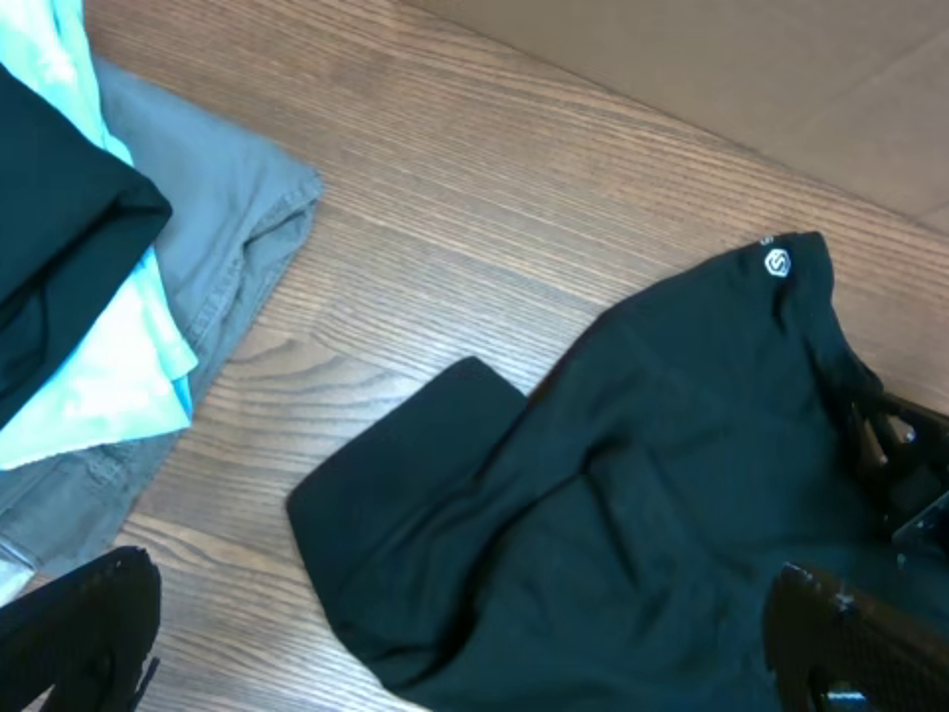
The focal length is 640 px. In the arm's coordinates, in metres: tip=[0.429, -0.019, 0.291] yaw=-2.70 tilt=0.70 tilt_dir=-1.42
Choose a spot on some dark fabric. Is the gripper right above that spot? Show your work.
Dark fabric: at (550, 536)
Going straight down, the gripper lands at: (345, 516)
Offset right in the picture ≈ 0.122 m
Offset up in the picture ≈ -0.011 m
Picture right, in the arm's axes = (cos(yaw), sin(yaw)) = (cos(-2.70), sin(-2.70)) = (-0.904, -0.427)
Picture up, in the arm's axes = (-sin(yaw), cos(yaw)) = (0.427, -0.904)
Move = offset right × picture right + offset up × picture up = 0.122 × (-0.904, -0.427) + (-0.011) × (0.427, -0.904) = (-0.115, -0.042) m
Goal = tip + move = (0.429, -0.019) + (-0.115, -0.042) = (0.314, -0.061) m
Distance to move = √((-0.115)² + (-0.042)²) = 0.122 m
Lined up (within 0.02 m)? 0.122 ≥ 0.02, so no
